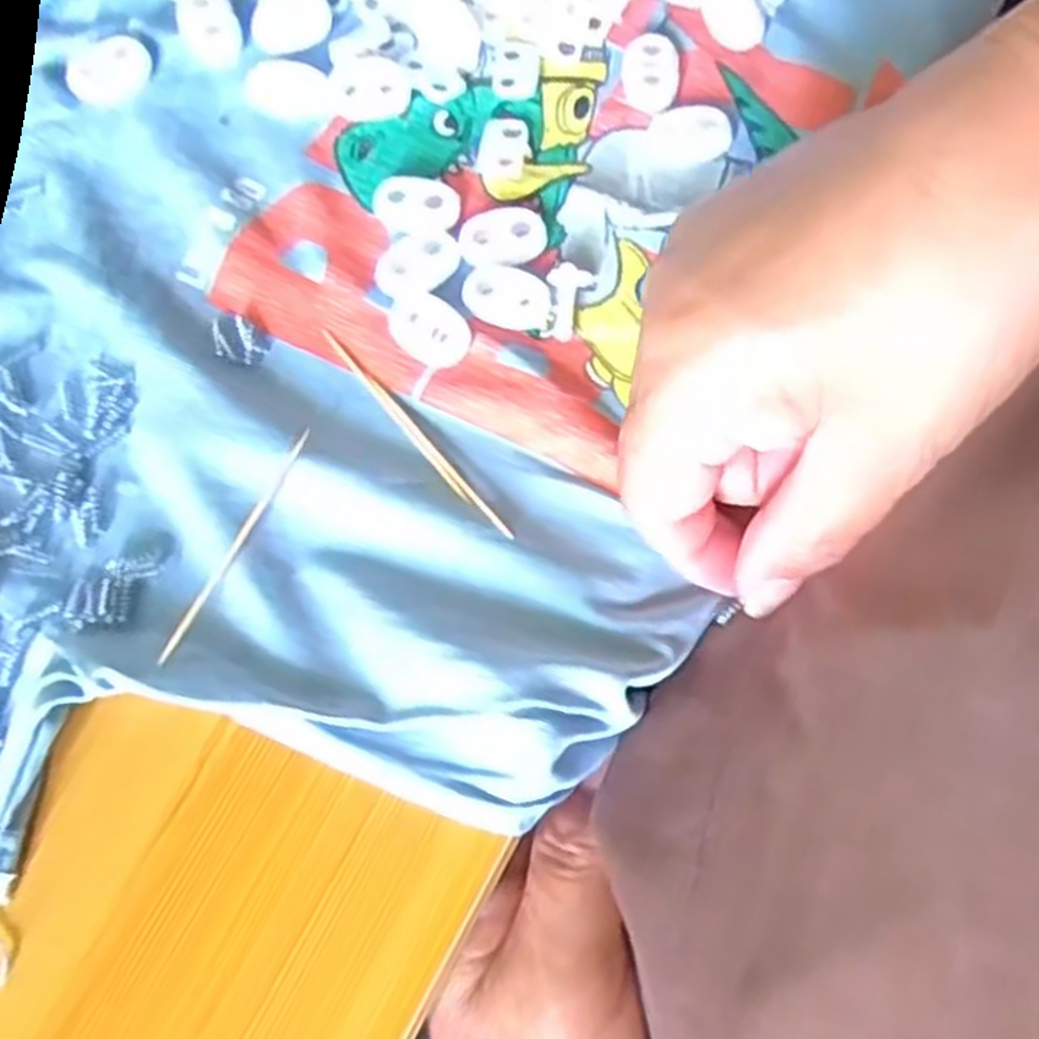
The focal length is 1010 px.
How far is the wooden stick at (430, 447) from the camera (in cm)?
24.7
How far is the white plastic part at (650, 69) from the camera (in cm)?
27.5
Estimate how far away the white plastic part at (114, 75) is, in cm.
27.8
